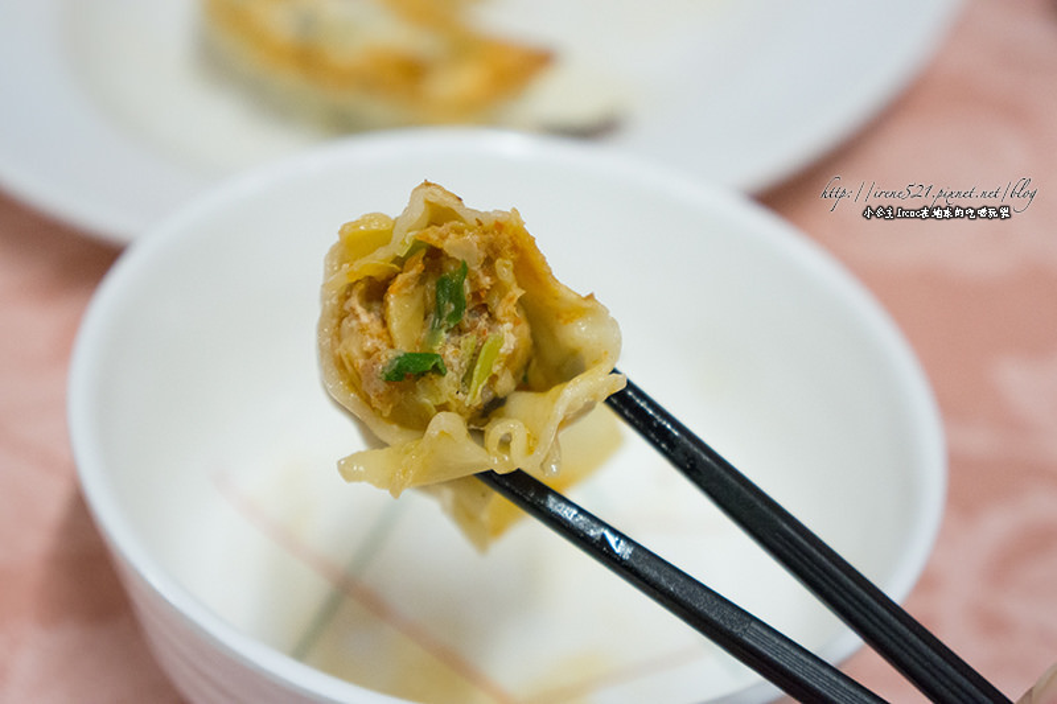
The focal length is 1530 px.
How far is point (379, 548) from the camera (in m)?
0.249
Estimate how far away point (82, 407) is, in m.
0.208
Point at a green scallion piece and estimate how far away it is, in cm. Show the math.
Position in the image: (448, 304)
Endpoints: (432, 348), (463, 262)
Span in the image = √((463 − 432)² + (348 − 262)²) = 91 px
Physical span ≈ 1.1 cm
Depth = focal length × physical span / span in the image = 1530 × 1.1 / 91 = 18.5 cm
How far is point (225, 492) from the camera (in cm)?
24.9
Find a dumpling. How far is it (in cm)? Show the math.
Position in the image: (459, 349)
Endpoints: (382, 214), (501, 528)
Span in the image = √((501 − 382)² + (528 − 214)²) = 336 px
Physical span ≈ 4.2 cm
Depth = focal length × physical span / span in the image = 1530 × 4.2 / 336 = 19.1 cm
